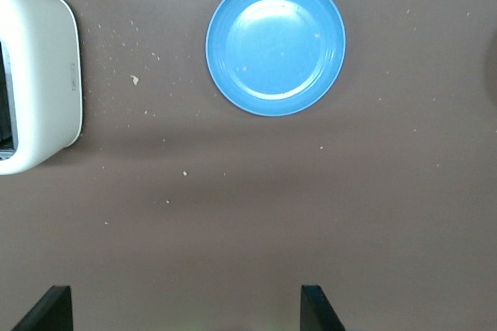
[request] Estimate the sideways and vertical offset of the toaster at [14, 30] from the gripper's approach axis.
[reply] left 20.7 cm and up 16.7 cm
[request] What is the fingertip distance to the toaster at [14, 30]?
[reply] 38.2 cm
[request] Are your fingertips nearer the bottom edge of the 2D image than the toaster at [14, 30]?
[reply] yes
